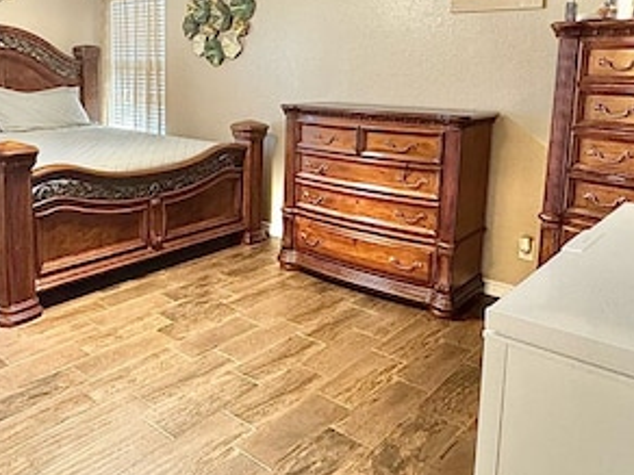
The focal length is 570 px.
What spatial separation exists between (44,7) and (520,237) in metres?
4.36

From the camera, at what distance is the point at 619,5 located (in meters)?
2.56

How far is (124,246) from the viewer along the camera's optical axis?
3371 mm

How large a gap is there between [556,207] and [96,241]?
2.39 metres

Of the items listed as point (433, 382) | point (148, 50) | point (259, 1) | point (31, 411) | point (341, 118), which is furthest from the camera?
point (148, 50)

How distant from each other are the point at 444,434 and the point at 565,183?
4.09ft

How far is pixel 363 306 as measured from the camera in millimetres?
3372

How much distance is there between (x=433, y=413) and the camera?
8.07 ft

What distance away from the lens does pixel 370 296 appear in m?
3.53

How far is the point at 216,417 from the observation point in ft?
7.47

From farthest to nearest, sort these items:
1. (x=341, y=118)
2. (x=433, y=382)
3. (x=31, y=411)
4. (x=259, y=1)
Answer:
(x=259, y=1) → (x=341, y=118) → (x=433, y=382) → (x=31, y=411)

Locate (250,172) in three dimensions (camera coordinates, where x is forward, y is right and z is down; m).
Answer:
(4.10, -0.51, -0.49)

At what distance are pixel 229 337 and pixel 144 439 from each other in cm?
82

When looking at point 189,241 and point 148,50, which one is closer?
point 189,241

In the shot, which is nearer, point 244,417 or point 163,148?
point 244,417

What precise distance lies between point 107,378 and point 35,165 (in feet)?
4.13

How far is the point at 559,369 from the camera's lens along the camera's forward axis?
3.63ft

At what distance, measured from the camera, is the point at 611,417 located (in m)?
1.08

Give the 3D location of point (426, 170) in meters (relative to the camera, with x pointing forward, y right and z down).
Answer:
(3.17, 0.55, -0.38)

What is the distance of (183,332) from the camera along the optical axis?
286 centimetres

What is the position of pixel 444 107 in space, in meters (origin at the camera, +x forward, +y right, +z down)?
(3.48, 0.72, -0.80)

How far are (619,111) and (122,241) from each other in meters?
2.62

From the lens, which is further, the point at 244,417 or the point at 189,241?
the point at 189,241
